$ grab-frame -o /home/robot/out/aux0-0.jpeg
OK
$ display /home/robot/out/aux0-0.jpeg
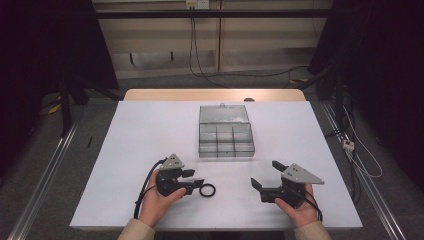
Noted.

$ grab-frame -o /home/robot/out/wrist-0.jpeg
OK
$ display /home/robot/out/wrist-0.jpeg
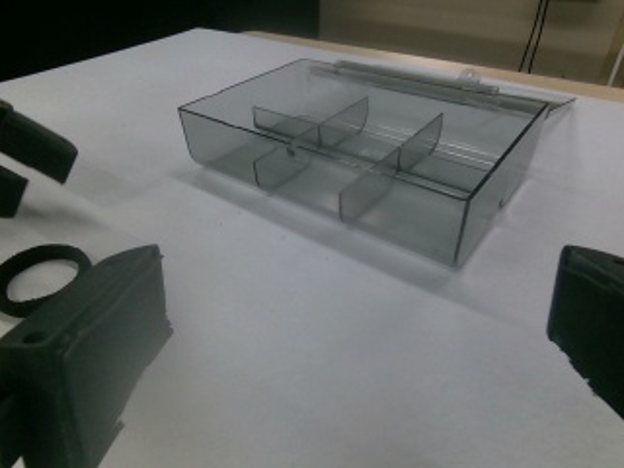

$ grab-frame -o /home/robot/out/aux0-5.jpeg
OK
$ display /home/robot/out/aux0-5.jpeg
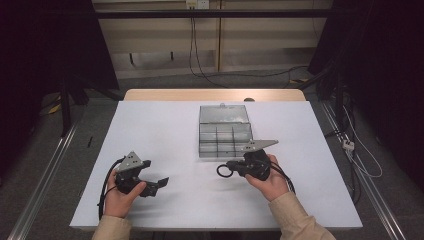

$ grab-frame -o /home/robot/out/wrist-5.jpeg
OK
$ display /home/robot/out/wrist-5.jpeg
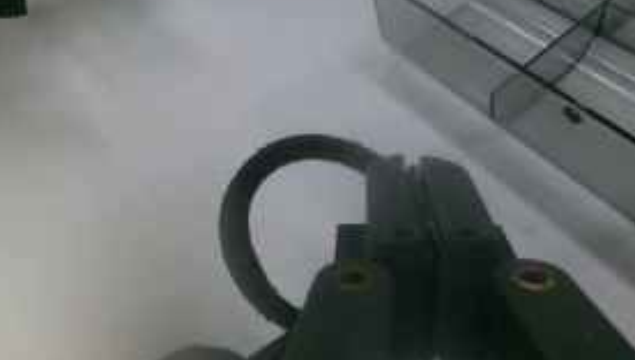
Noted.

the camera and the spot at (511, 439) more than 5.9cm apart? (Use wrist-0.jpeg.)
Yes
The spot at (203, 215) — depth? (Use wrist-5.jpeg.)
19.6cm
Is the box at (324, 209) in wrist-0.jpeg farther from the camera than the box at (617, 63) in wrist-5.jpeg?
Yes
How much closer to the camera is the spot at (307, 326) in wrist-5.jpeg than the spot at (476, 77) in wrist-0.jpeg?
32.2cm
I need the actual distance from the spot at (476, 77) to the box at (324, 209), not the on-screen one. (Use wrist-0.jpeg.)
25.2cm
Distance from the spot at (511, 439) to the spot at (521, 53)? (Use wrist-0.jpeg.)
145.5cm
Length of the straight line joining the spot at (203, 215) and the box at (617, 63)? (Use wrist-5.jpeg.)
16.9cm
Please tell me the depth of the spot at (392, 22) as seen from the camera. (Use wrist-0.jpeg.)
149.1cm
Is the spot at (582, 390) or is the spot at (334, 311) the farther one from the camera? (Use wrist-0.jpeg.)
The spot at (334, 311)
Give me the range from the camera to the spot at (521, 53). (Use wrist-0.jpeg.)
130.6cm
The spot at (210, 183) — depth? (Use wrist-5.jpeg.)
20.3cm
